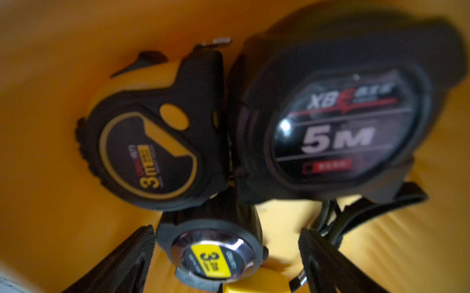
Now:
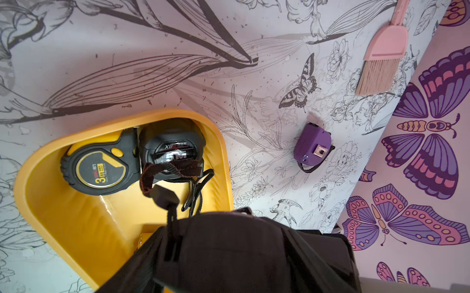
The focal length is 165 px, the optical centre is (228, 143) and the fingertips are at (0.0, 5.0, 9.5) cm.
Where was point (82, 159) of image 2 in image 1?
[107, 131]
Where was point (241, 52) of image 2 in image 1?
out of view
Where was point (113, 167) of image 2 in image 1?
[170, 156]
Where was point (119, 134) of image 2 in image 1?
[176, 68]
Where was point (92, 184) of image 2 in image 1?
[136, 189]
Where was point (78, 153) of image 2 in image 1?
[98, 115]
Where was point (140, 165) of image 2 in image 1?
[230, 158]
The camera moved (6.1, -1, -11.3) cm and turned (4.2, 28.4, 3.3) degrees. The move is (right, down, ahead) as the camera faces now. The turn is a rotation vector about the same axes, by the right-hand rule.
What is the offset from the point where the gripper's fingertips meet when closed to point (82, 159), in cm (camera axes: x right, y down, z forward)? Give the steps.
Match in image 1: (107, 131)
Lens distortion: small
With the camera's turn undone = (107, 131) rotated by (-4.2, -28.4, -3.3) degrees = (-120, 155)
Shift in x = -120 - 82 = -202 px
Pixels from centre = -120 - 228 = -348 px
Depth = (focal length * move right - pixels from centre * move ahead) / shift = (165 * 6.1 - (-348) * (-11.3)) / (-202) = (1006.5 - 3932.4) / (-202) = -2925.9 / (-202) = 14.5 cm
Right of the camera = (x - centre x) * depth / focal length = (82 - 228) * 14.5 / 165 = -12.8 cm
Down from the camera = (y - centre y) * depth / focal length = (159 - 143) * 14.5 / 165 = 1.4 cm
From the fingertips = (right, down, depth) - fingertips = (-12.8, 1.4, 14.5) - (0.0, 5.0, 9.5) = (-12.8, -3.6, 5.0) cm
Between the fingers? no
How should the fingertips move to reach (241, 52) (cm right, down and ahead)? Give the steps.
Match in image 1: out of view, so can't triangulate
Depth ≈ 20.6 cm
Right of the camera ≈ 1.6 cm
Down from the camera ≈ -10.7 cm
From the fingertips = (right, down, depth) - fingertips = (1.6, -10.7, 20.6) - (0.0, 5.0, 9.5) = (1.6, -15.7, 11.1) cm
Between the fingers? no
